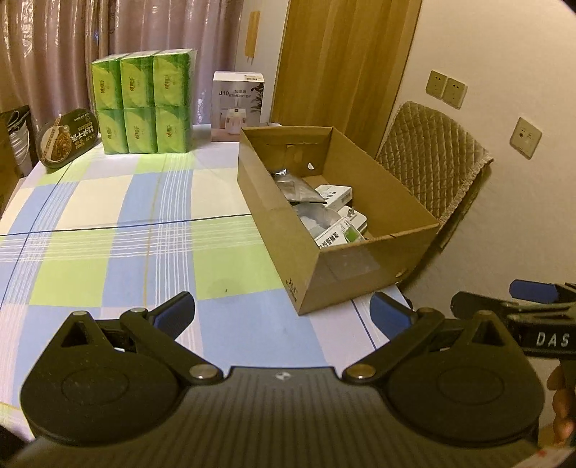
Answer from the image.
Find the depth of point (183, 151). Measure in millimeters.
I'd estimate 623 mm.
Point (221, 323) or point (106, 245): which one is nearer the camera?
Point (221, 323) is the nearer one.
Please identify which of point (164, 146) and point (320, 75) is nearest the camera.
I'd say point (164, 146).
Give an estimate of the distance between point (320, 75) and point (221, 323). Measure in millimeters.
About 792 mm apart.
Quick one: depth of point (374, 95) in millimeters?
About 884 mm from the camera.
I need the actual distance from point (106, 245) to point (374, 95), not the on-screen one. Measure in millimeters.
That's roughly 969 mm.
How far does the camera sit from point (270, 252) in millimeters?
Its depth is about 420 mm.
